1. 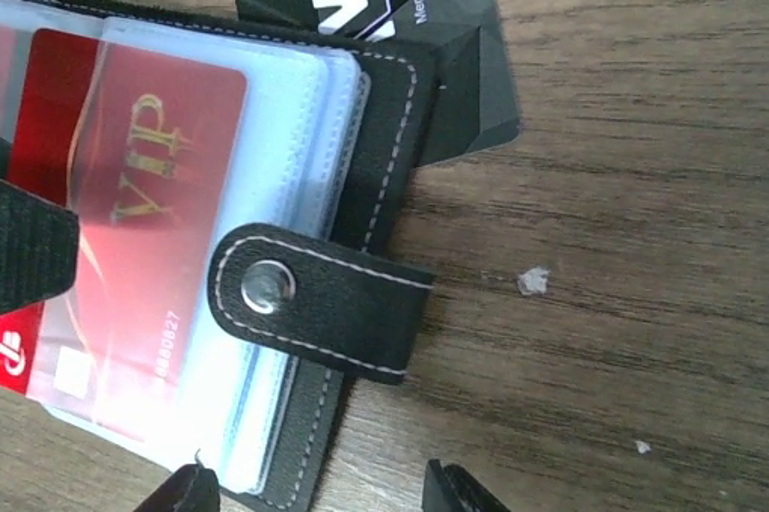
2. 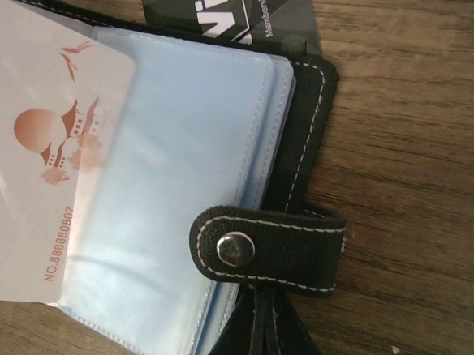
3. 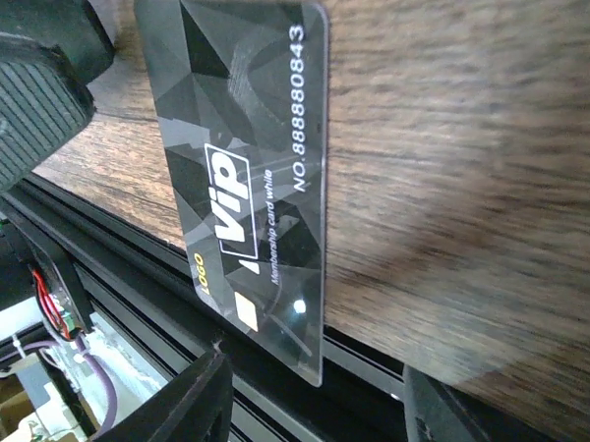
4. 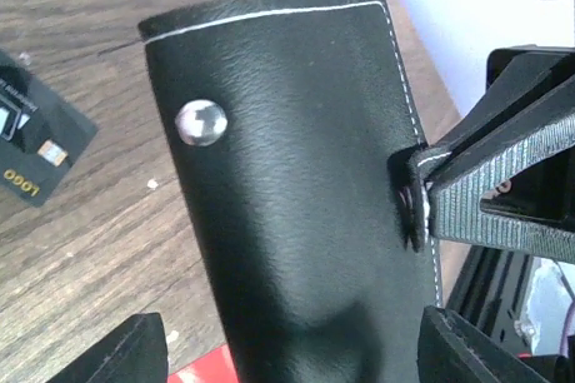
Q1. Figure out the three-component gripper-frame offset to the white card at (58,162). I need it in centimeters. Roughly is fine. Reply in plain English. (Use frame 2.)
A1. The displacement from the fingertips to the white card at (58,162) in the end-effector frame is 6 cm to the left, 4 cm up and 2 cm forward.

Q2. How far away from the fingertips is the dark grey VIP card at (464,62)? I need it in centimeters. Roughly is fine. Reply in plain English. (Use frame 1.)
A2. Straight-line range from the fingertips to the dark grey VIP card at (464,62): 9 cm.

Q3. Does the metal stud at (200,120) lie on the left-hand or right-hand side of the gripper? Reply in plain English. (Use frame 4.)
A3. With respect to the fingers, the metal stud at (200,120) is located on the left.

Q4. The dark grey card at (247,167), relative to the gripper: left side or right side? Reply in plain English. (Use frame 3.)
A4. The dark grey card at (247,167) is positioned to the gripper's left.

